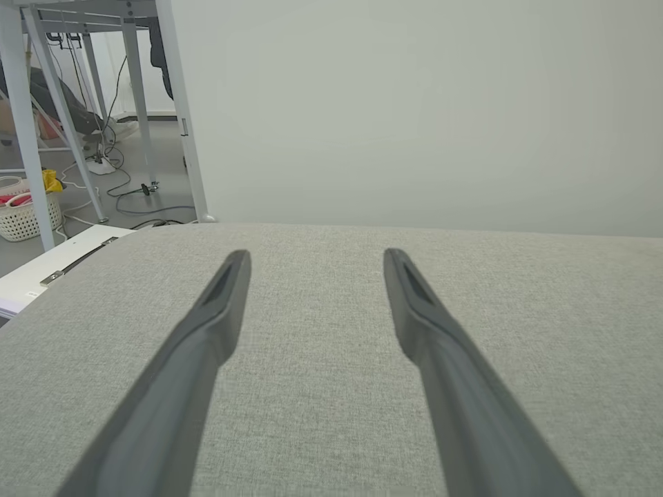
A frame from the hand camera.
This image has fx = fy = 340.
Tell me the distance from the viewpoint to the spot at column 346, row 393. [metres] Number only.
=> 0.241
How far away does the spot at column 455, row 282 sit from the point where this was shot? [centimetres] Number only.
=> 34.9
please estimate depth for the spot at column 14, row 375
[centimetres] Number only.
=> 24.7
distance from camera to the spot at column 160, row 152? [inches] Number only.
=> 83.7
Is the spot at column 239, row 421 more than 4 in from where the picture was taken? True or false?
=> true
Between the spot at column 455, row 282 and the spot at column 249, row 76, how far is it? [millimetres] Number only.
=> 500
